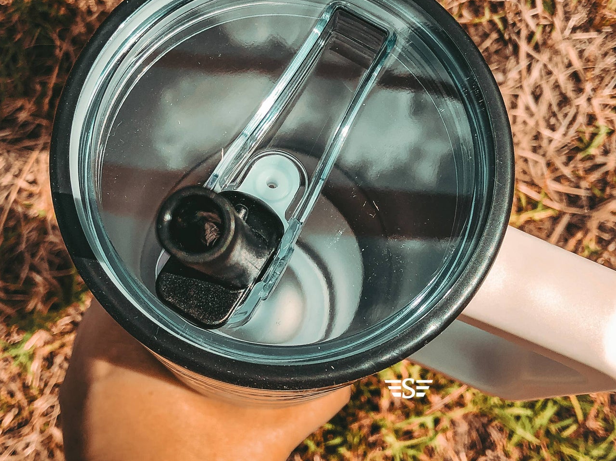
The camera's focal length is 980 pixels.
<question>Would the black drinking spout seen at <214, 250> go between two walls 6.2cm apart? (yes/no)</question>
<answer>yes</answer>
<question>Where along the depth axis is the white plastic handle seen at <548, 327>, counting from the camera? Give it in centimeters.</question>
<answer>It's 27.1cm away.</answer>
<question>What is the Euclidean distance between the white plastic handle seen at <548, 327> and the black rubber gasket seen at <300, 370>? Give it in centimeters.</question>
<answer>approx 8.4cm</answer>
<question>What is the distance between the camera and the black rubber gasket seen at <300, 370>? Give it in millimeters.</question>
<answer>Roughly 221mm from the viewpoint.</answer>
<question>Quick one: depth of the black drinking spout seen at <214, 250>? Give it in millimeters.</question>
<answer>About 208mm.</answer>
